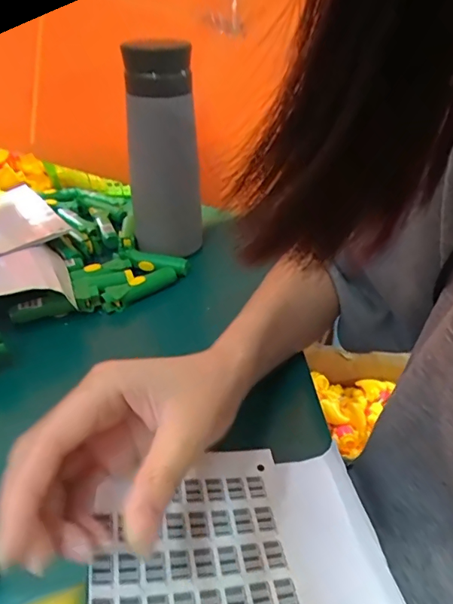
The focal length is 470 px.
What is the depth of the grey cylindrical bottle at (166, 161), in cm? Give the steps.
Edge pixels: (157, 40), (170, 255)
Actual size ≈ 22.0 cm
Size in the image = sqrt((170 - 157)^2 + (255 - 40)^2) = 215 px
Distance from the camera = focal length * actual size / size in the image = 470 * 22.0 / 215 = 48.1 cm
